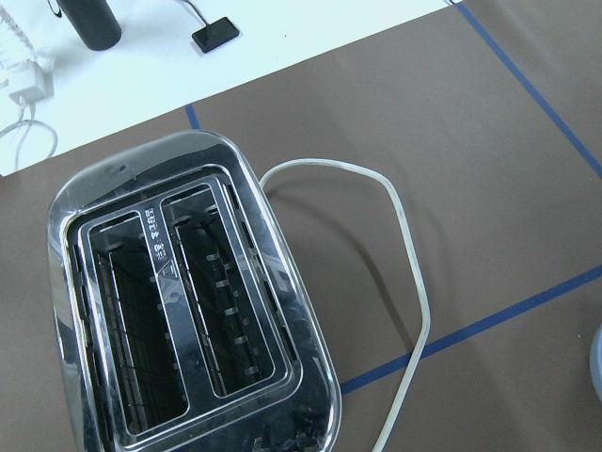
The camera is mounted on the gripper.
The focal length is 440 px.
Judging by eye, the point at <300, 34> is 0.669 m from the camera.
Relative to the camera, the point at <66, 56> is deeper than the point at <184, 299> by 0.410 m.
The distance separating the point at <396, 129> and the point at <184, 299> is roughly 0.363 m.
